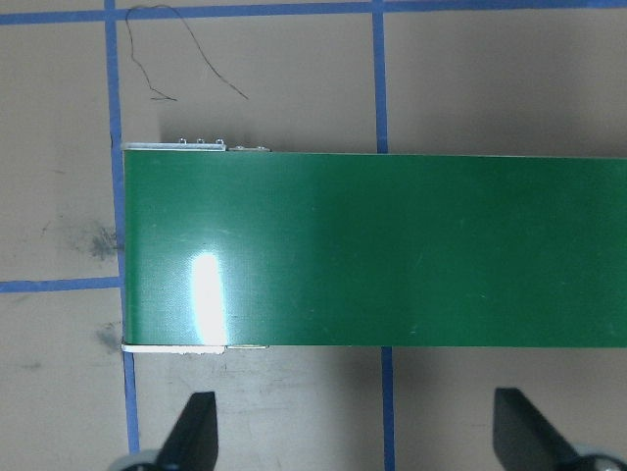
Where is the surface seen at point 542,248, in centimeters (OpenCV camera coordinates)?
(18.2, 1.1, 36.7)

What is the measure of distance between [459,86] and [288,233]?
215 mm

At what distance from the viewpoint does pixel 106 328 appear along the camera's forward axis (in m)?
0.423

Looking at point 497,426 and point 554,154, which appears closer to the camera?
point 497,426

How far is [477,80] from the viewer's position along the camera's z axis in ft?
1.379

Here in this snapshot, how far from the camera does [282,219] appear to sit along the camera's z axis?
35.7 centimetres

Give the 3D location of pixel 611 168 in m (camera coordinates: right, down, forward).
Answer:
(0.239, -0.054, 0.367)

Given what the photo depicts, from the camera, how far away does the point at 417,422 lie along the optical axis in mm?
433

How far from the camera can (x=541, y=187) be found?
36.5 centimetres

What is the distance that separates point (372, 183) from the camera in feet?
1.176

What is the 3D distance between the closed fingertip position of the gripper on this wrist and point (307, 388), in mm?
284

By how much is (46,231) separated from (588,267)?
1.557 feet

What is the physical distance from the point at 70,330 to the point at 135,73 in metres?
0.245

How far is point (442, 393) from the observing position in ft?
1.420

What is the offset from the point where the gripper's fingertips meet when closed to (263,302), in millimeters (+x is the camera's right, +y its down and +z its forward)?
(-55, -5, 197)

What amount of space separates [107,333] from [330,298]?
22.0cm

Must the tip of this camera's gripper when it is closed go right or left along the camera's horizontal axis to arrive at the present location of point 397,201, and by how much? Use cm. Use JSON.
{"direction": "right", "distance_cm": 5.1}

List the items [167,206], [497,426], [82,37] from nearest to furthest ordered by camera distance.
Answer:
1. [497,426]
2. [167,206]
3. [82,37]

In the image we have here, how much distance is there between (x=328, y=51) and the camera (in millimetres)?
415

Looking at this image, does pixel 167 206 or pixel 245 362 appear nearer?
pixel 167 206

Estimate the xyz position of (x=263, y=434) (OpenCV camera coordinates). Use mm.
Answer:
(-52, 190, 431)

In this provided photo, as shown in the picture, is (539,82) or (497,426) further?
(539,82)

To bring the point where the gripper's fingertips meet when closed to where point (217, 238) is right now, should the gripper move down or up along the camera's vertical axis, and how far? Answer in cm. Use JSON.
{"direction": "up", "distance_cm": 5.5}

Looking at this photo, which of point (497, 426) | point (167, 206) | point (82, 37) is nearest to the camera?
point (497, 426)

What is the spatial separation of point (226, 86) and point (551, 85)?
301 mm

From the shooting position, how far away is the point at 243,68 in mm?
414

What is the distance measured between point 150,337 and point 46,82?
10.00 inches
